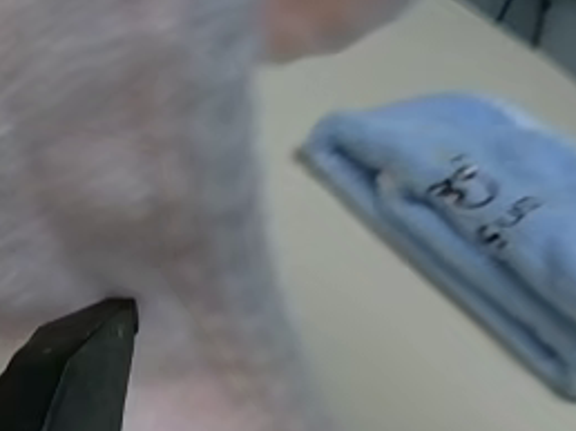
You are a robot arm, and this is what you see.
Pixel (394, 284) appears at a camera distance of 35.5cm.
Pixel (452, 164) appears at a camera distance of 37.4cm.
Pixel (318, 148) appears at a camera distance of 41.2cm.
Pixel (371, 429) appears at a camera distance of 27.9cm.
Pixel (402, 240) appears at a camera distance of 38.4cm.
Pixel (472, 193) appears at a camera distance of 36.3cm.
In camera coordinates, pixel (349, 389) has a depth of 29.0cm.
The distance separating pixel (394, 284) and pixel (349, 389) is roughly 7.5cm.
